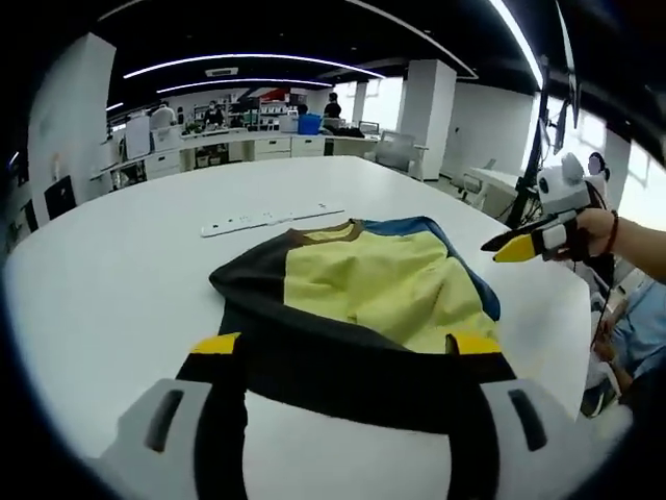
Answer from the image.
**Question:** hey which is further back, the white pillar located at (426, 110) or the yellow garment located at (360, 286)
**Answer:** The white pillar.

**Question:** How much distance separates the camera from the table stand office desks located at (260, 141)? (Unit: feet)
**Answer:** 6.2 ft.

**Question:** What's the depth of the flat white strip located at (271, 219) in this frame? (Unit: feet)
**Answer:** 1.3 ft.

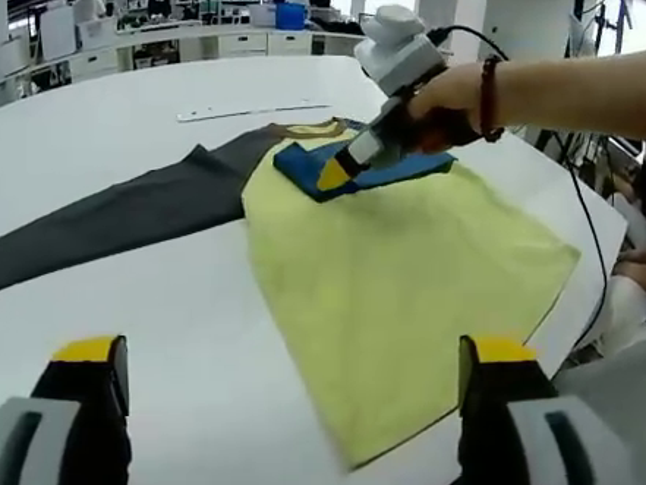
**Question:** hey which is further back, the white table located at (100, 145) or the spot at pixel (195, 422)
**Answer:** The white table located at (100, 145).

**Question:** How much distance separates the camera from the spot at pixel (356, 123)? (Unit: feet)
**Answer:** 1.7 ft.

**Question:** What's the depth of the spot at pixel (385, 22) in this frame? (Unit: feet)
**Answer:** 0.7 ft.

